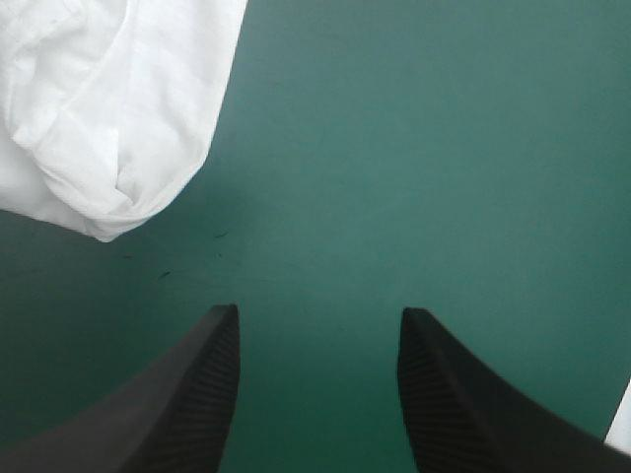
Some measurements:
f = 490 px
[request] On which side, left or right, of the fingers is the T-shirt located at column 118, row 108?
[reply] left
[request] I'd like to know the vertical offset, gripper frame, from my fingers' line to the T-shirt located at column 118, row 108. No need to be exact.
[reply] up 4 centimetres
